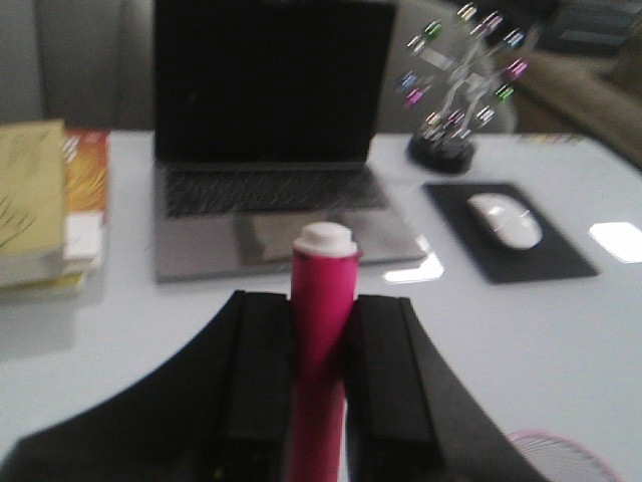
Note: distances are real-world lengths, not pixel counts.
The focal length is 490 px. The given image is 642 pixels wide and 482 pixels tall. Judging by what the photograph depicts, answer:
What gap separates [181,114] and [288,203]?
175 mm

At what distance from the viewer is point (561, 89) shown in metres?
1.509

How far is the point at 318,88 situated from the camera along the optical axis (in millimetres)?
660

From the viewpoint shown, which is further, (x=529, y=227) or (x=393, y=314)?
(x=529, y=227)

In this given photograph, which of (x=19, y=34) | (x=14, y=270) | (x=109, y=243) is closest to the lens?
(x=14, y=270)

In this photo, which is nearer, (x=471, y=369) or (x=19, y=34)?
(x=471, y=369)

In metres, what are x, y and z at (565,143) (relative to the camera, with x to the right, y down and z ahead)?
(0.462, -0.143, 0.940)

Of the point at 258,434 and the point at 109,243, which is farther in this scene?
the point at 109,243

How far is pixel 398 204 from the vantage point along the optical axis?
675mm

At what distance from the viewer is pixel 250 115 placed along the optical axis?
2.129 ft

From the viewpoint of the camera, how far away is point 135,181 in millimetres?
616

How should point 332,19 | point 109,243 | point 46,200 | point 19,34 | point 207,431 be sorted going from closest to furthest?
1. point 207,431
2. point 46,200
3. point 109,243
4. point 332,19
5. point 19,34

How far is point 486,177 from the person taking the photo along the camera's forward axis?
2.562 ft

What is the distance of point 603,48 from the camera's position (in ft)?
6.139

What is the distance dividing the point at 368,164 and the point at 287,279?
278 mm

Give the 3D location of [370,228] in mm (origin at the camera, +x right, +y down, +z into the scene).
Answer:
(60, 12, 601)

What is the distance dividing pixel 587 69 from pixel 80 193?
1.762m

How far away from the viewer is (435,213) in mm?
672

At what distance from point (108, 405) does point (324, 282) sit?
4.7cm

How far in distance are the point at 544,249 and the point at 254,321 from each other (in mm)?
614

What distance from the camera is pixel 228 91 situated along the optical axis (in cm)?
62.5

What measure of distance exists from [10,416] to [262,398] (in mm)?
366

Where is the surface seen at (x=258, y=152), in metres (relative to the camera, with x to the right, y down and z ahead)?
(-0.087, -0.092, 0.676)
